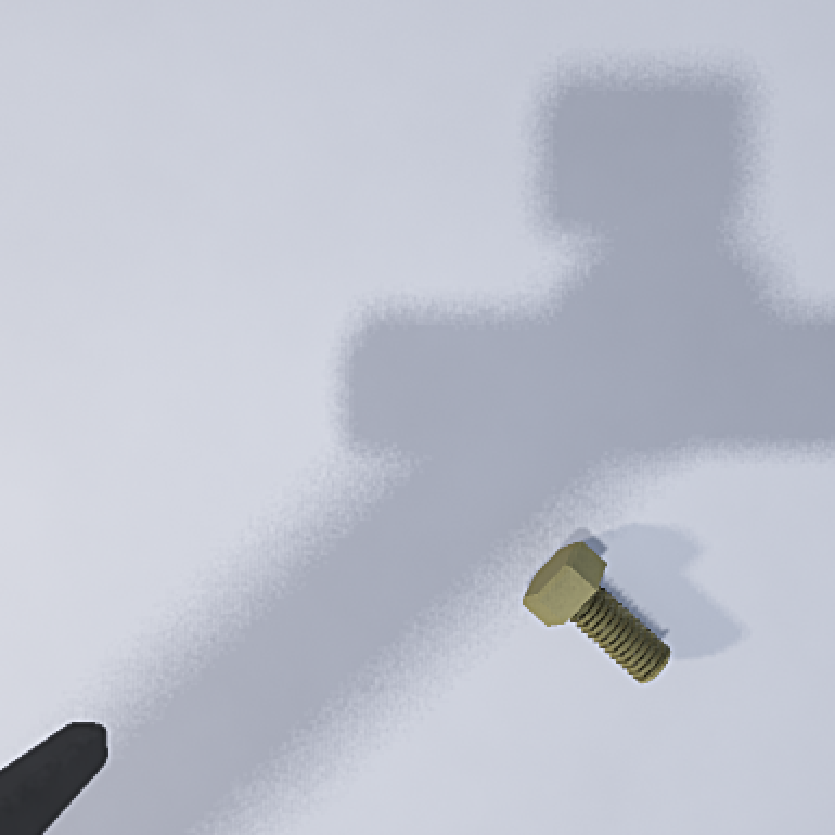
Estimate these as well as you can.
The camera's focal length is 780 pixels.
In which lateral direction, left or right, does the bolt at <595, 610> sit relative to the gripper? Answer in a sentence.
The lateral correction needed for the bolt at <595, 610> is to the right.
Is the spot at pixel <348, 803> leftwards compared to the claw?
Yes.
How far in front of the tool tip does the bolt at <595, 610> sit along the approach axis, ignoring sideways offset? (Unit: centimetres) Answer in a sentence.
Measured along the approach axis, the fingertips are short of the bolt at <595, 610> by 13.8 centimetres.
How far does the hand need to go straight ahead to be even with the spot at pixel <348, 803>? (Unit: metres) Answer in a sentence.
Looking down the gripper's axis, the fingertips are behind the spot at pixel <348, 803> by 0.159 metres.
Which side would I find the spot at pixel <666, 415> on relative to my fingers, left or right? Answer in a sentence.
The side of the gripper that the spot at pixel <666, 415> is on is the right.
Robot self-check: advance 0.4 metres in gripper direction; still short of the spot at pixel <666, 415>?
No.
